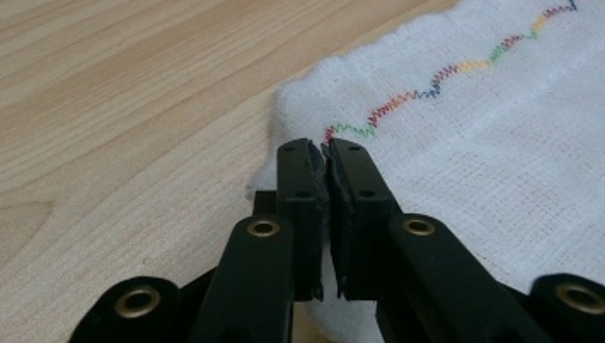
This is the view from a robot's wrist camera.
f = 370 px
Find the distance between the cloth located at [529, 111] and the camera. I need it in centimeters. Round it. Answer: 13
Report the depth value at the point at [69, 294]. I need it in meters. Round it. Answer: 0.10
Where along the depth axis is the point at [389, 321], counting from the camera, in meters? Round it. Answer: 0.07
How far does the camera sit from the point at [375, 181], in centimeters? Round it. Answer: 8
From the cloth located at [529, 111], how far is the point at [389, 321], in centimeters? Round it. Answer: 10
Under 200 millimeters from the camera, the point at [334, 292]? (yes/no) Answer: Yes.
